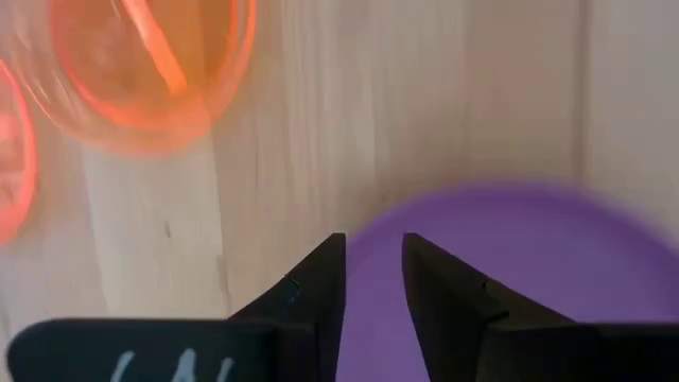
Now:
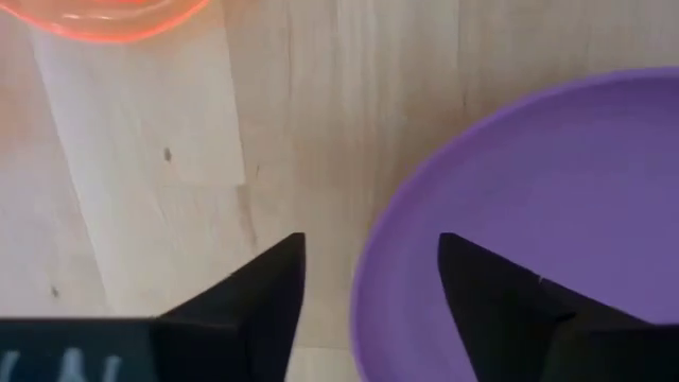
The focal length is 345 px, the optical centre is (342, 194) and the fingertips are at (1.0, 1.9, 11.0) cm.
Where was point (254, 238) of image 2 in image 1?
[229, 297]
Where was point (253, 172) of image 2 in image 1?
[229, 245]
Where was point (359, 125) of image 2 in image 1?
[307, 211]
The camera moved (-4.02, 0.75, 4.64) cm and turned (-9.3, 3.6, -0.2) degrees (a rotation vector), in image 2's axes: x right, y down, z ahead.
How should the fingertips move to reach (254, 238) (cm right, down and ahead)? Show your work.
Match in image 1: (229, 297)
Lens distortion: small
With the camera's turn undone = (229, 297) rotated by (9.3, -3.6, 0.2) degrees = (209, 240)
Disparity in x = 209 − 254 = -45 px
Pixels from centre = 209 − 342 = -133 px
Depth = (focal length × move right − pixels from centre × move ahead) / disparity = (345 × (-4.02) − (-133) × 4.64) / (-45) = (-1386.9 − (-617.12)) / (-45) = -769.78 / (-45) = 17.1 cm
Right of the camera = (x − centre x) × depth / focal length = (254 − 342) × 17.1 / 345 = -4.4 cm
Down from the camera = (y − centre y) × depth / focal length = (238 − 194) × 17.1 / 345 = 2.2 cm
Offset = (right, down, depth) − fingertips = (-4.4, 2.2, 17.1) − (1.0, 1.9, 11.0) = (-5.4, 0.3, 6.1) cm
Between the fingers? no
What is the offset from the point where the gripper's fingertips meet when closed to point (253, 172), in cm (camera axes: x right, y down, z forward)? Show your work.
Match in image 1: (229, 245)
Lens distortion: small
With the camera's turn undone = (229, 245) rotated by (9.3, -3.6, 0.2) degrees = (206, 189)
Disparity in x = 206 − 253 = -47 px
Pixels from centre = 206 − 342 = -136 px
Depth = (focal length × move right − pixels from centre × move ahead) / disparity = (345 × (-4.02) − (-136) × 4.64) / (-47) = (-1386.9 − (-631.04)) / (-47) = -755.86 / (-47) = 16.1 cm
Right of the camera = (x − centre x) × depth / focal length = (253 − 342) × 16.1 / 345 = -4.2 cm
Down from the camera = (y − centre y) × depth / focal length = (172 − 194) × 16.1 / 345 = -1.0 cm
Offset = (right, down, depth) − fingertips = (-4.2, -1.0, 16.1) − (1.0, 1.9, 11.0) = (-5.2, -2.9, 5.1) cm
Between the fingers? no
